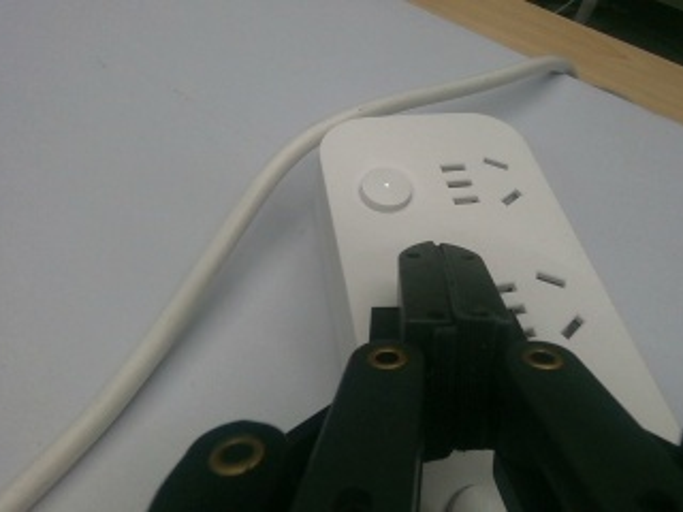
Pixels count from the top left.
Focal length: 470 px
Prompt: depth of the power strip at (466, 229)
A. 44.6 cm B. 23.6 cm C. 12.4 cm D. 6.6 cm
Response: C

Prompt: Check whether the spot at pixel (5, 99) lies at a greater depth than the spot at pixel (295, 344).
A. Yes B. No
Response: A

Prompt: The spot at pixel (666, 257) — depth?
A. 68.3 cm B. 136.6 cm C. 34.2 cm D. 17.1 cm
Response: D

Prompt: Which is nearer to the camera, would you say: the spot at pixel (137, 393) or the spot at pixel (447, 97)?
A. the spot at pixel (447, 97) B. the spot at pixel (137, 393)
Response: B

